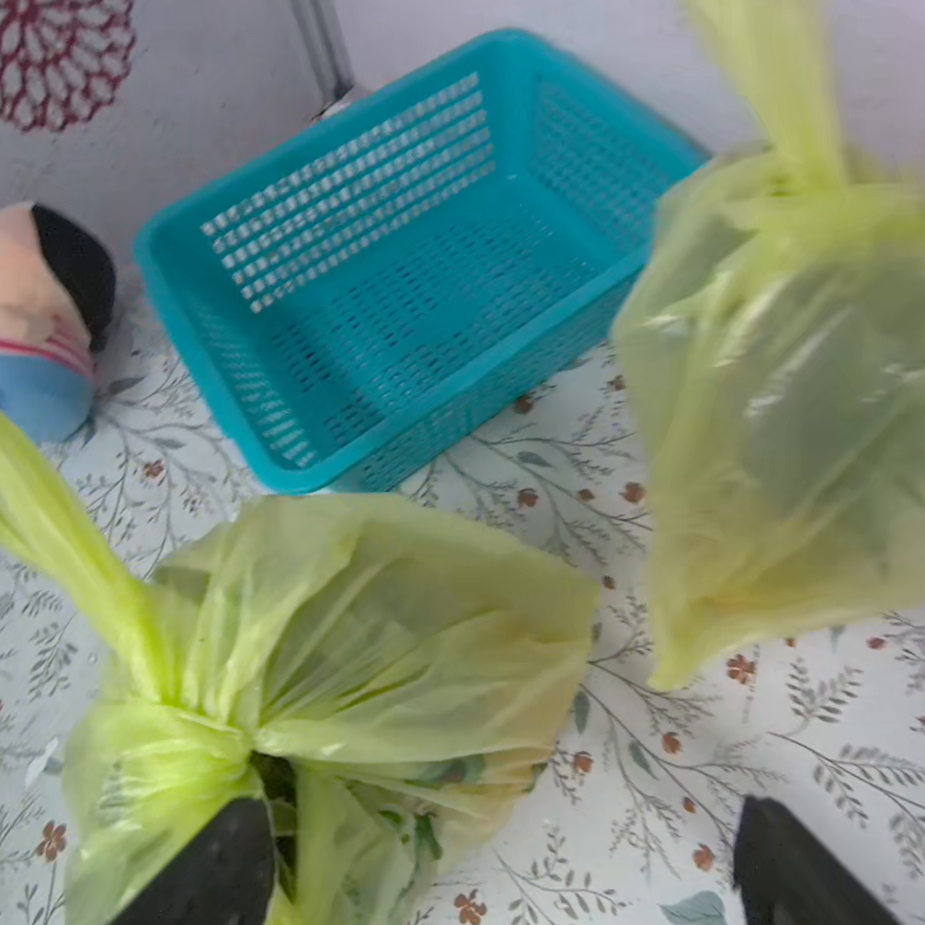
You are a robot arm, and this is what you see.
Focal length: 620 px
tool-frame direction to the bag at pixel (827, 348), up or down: up
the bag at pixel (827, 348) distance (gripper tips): 7.4 in
